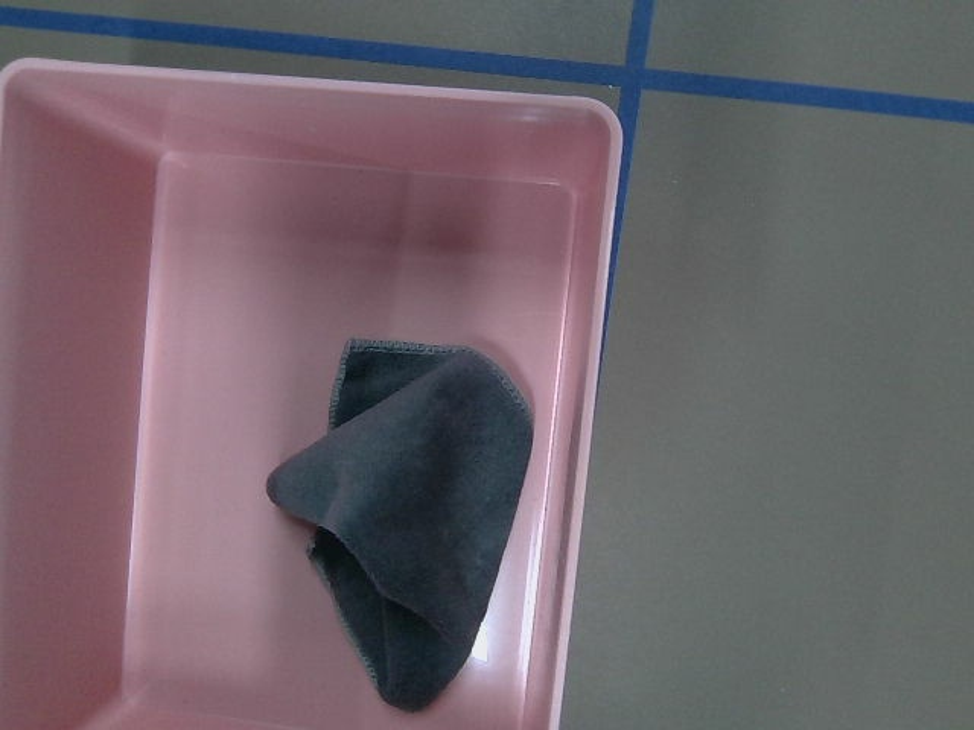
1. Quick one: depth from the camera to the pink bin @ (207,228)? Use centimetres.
37.3 centimetres
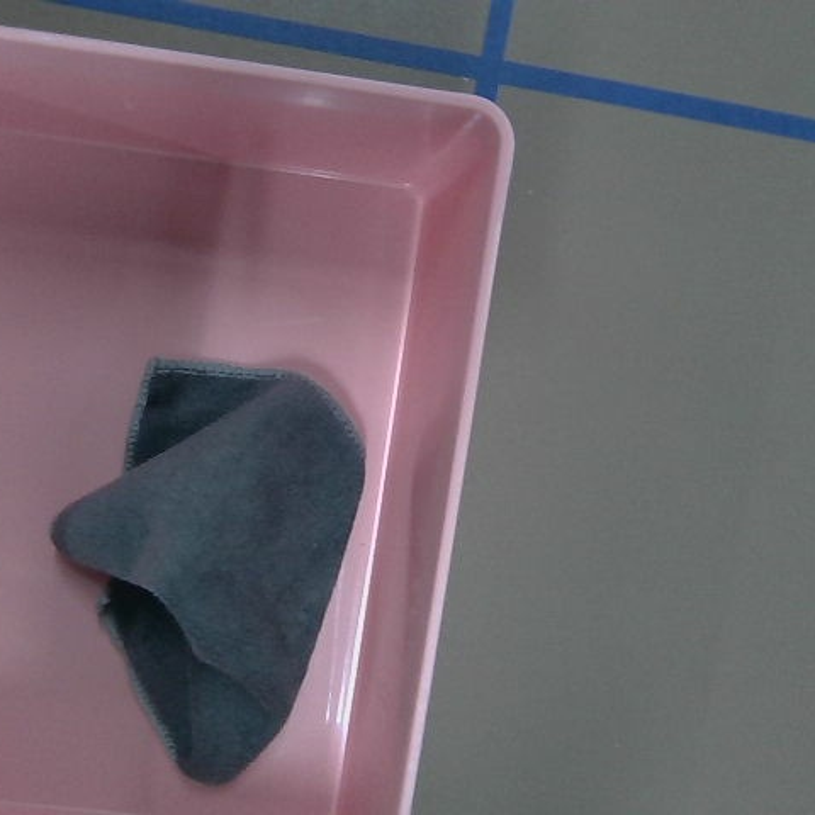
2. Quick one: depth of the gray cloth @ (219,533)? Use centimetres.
30.7 centimetres
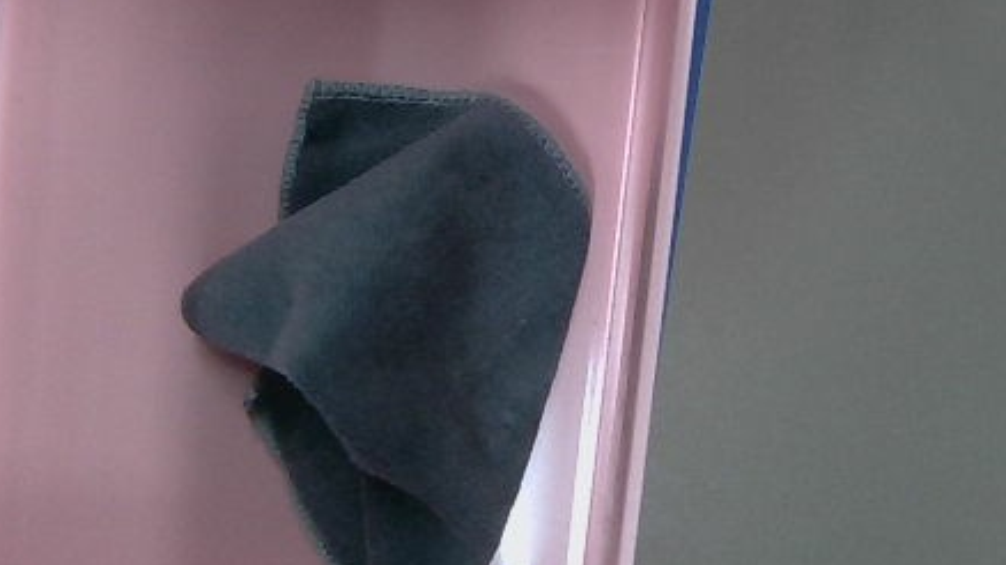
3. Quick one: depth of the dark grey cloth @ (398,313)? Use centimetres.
32.4 centimetres
